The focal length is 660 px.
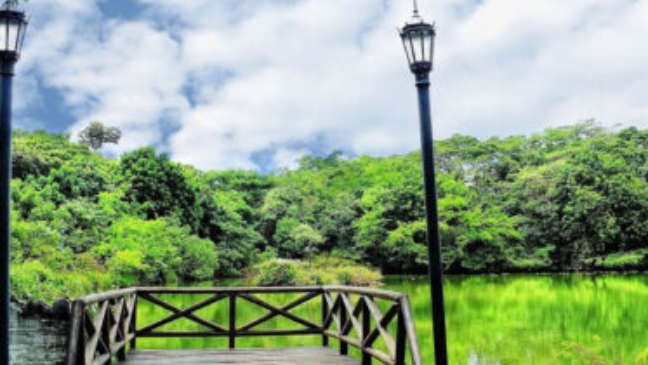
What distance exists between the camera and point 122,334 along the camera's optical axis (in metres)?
7.39

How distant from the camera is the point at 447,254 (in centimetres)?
3684

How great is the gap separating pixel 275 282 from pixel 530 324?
43.2 ft

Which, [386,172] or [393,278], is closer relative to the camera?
[393,278]

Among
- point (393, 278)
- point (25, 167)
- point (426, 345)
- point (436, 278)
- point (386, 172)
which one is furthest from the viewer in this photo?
point (386, 172)

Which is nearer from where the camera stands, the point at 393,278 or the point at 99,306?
the point at 99,306

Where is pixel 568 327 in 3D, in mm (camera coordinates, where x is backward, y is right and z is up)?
(-15613, 5893, -3488)

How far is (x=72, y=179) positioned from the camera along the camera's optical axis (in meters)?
28.1

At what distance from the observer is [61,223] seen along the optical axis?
21.1 metres

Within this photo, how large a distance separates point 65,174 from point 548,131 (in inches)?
1304

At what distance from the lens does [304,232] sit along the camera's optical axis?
120 feet

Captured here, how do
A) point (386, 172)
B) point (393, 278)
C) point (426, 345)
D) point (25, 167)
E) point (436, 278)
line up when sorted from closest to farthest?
point (436, 278)
point (426, 345)
point (25, 167)
point (393, 278)
point (386, 172)

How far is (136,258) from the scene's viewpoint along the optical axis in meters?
22.5

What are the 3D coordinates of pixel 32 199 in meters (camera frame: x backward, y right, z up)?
(-20.80, -8.87, -0.49)

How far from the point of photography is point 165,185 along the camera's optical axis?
32.4 m

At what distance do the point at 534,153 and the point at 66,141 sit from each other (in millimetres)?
32099

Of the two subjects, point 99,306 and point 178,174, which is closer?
point 99,306

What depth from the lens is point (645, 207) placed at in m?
34.1

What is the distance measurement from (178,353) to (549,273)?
1262 inches

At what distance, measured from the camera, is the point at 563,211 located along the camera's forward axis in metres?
35.9

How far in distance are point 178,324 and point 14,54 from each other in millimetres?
13691

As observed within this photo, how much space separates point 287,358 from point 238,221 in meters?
31.9

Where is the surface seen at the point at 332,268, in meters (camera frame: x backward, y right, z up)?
(-31.44, 0.45, -4.07)
